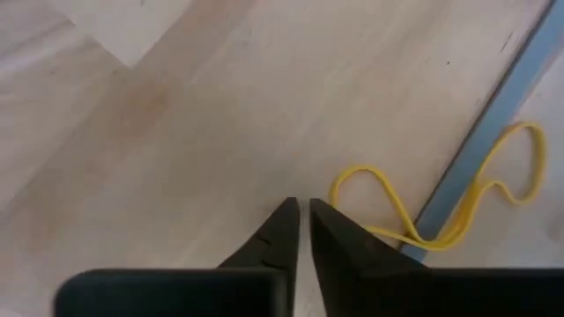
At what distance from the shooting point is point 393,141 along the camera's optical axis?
0.12 m

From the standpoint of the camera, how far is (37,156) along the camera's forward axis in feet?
0.27

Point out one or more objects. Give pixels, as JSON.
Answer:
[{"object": "yellow rubber band", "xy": [361, 170]}]

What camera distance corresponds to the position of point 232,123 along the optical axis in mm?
99

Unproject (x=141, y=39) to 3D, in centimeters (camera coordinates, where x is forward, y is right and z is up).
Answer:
(8.7, -4.3, 3.7)

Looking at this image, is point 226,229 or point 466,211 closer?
point 226,229

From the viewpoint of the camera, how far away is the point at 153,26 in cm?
8.8

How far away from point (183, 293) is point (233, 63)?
0.261ft

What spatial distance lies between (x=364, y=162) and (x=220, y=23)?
0.07 metres

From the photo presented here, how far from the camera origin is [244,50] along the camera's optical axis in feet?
0.32

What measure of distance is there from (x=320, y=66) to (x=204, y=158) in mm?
55

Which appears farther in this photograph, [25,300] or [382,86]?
[382,86]

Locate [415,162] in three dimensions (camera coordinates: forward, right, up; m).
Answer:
(0.125, 0.059, -0.001)

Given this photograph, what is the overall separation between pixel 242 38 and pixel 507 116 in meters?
0.13

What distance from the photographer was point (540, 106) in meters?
0.14

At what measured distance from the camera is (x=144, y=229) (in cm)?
9.4

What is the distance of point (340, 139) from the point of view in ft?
0.37

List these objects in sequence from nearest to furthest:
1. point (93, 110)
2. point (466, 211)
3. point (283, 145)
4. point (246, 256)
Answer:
point (246, 256) < point (93, 110) < point (283, 145) < point (466, 211)
